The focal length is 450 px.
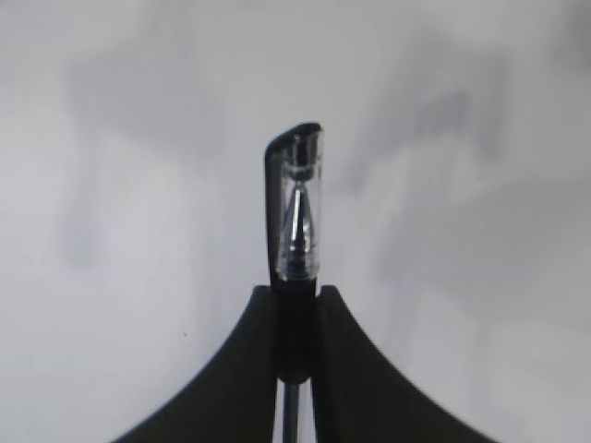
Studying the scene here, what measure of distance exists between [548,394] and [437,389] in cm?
4.7

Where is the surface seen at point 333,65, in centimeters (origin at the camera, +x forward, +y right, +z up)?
(16.8, 1.3, 5.2)

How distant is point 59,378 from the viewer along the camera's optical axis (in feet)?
0.65

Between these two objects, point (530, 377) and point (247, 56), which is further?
point (530, 377)

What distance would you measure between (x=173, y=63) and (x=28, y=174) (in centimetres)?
7.2

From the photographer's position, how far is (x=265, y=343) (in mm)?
87

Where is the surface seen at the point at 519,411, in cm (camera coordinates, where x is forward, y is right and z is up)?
(19.7, 9.6, -8.9)

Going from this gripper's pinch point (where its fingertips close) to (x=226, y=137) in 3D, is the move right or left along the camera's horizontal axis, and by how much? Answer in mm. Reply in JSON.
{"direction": "left", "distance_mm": 26}

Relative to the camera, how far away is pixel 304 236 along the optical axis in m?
0.11

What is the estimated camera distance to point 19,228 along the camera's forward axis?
183mm

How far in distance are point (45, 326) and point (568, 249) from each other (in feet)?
0.71

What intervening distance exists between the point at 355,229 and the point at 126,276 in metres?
0.10

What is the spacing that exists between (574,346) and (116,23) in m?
0.22

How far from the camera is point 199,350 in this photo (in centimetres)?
19.3

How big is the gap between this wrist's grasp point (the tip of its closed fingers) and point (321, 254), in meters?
0.06

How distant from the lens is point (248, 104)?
0.17 meters

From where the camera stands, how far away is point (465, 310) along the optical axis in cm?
18.9

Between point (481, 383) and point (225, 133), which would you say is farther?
point (481, 383)

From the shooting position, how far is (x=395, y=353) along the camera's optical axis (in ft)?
0.63

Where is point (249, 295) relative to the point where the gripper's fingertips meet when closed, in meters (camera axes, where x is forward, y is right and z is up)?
(0.067, -0.019, -0.013)

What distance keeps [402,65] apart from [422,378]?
0.426ft

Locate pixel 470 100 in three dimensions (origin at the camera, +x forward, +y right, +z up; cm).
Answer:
(17.0, 6.5, 3.9)

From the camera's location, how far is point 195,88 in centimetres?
17.0

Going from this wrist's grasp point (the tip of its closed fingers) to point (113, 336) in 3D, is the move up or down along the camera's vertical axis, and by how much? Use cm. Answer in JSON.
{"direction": "down", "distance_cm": 3.0}
